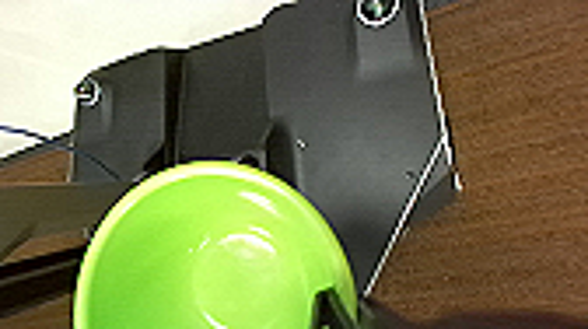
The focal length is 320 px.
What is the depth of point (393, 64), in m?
0.41
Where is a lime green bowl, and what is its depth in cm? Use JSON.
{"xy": [215, 253], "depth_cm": 17.6}
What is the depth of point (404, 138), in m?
0.40
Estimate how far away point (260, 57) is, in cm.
52.7
